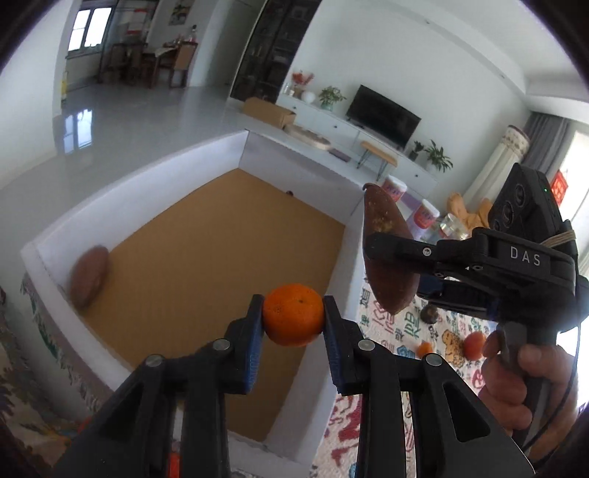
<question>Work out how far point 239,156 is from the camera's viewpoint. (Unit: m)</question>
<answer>approx. 0.474 meters</answer>
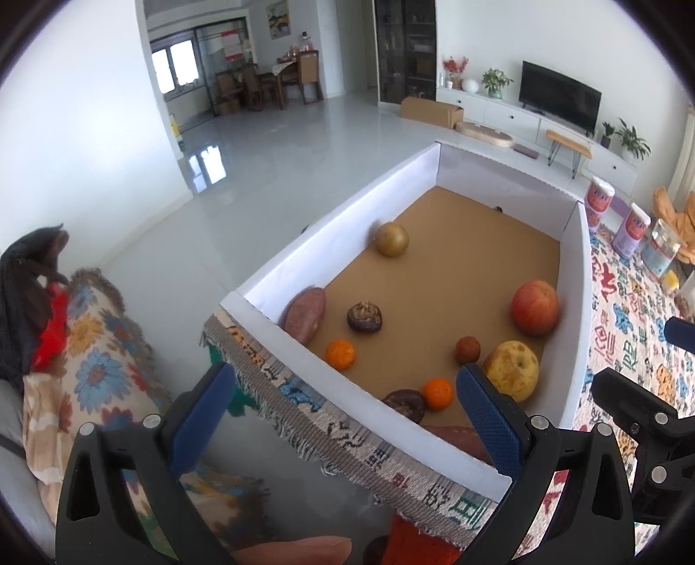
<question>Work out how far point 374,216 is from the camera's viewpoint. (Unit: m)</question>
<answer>approx. 0.364 meters</answer>
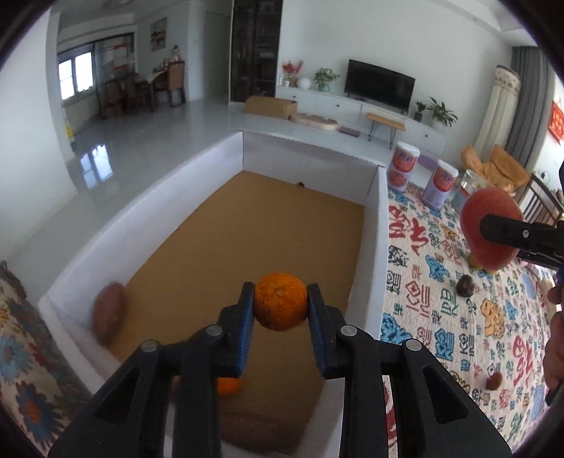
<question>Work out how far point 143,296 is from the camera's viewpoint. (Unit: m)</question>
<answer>approx. 0.242 meters</answer>
